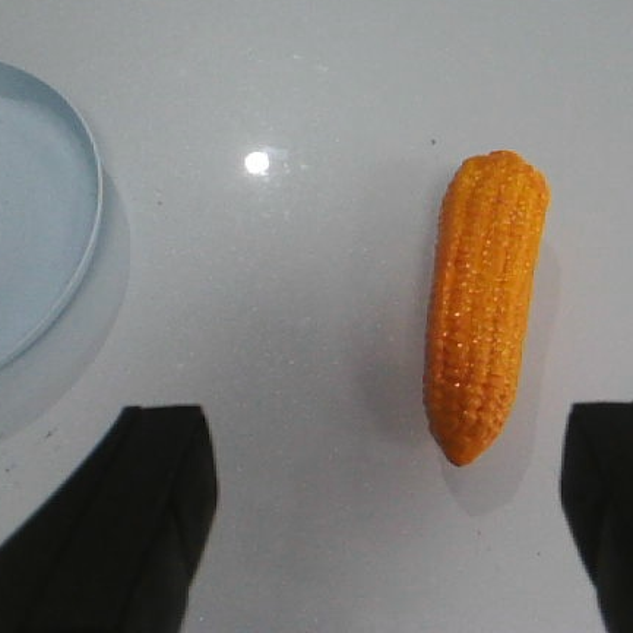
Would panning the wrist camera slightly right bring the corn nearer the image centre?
yes
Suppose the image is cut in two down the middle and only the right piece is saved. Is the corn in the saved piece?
yes
